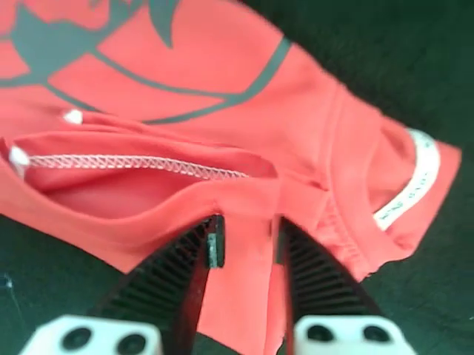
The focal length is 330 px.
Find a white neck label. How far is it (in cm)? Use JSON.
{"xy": [412, 185], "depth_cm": 13.2}
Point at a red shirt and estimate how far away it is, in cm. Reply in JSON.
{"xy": [185, 66], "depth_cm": 12.9}
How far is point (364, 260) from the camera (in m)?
0.143
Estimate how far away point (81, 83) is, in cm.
13.1
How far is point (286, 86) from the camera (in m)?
0.127
